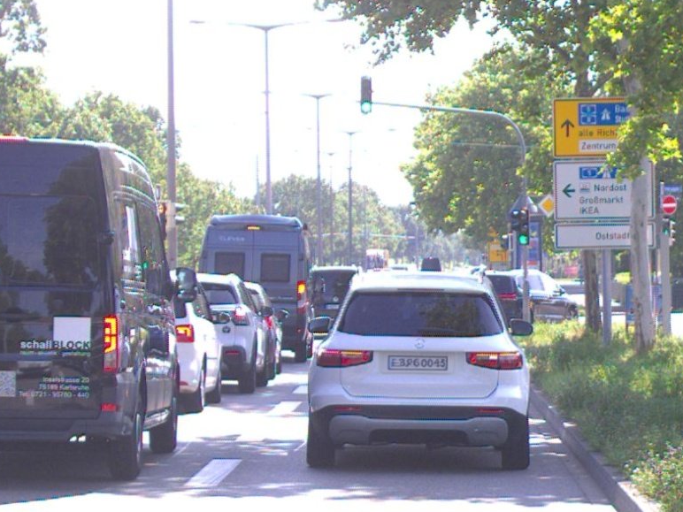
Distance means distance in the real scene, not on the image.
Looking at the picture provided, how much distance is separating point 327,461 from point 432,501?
458 centimetres

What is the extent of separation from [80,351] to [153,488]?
1.17m

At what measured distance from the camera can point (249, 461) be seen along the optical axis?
25339 millimetres

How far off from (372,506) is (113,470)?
380cm

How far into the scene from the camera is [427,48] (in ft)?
203

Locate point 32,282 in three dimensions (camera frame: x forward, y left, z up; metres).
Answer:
(22.00, 2.23, -0.19)

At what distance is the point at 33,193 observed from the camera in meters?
22.0

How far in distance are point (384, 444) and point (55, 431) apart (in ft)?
10.8

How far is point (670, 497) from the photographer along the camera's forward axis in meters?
19.7

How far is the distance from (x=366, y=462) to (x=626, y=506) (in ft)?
15.1

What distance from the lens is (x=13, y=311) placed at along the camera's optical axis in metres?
21.9

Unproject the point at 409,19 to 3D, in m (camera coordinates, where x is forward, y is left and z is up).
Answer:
(59.76, -1.34, 4.61)

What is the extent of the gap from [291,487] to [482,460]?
13.0ft

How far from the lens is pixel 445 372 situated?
78.1 ft

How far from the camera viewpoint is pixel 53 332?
71.8 ft

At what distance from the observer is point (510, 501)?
21181 millimetres

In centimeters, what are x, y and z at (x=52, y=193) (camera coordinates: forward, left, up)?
(2202, 208, 45)

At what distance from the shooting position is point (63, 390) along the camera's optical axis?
22.0m
